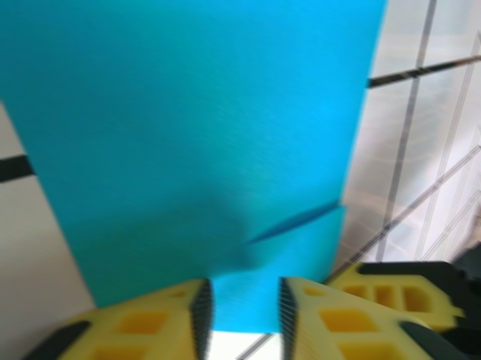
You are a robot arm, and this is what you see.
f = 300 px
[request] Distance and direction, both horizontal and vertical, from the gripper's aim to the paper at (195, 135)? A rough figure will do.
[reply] 0.01 m left and 0.05 m up.
